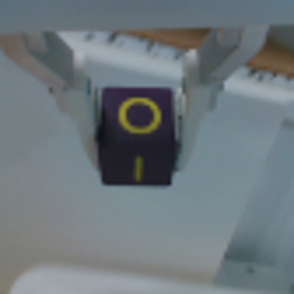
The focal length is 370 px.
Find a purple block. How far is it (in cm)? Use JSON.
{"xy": [141, 145], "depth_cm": 16.1}
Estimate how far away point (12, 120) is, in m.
0.263
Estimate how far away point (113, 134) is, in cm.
16.3
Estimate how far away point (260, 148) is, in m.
0.283
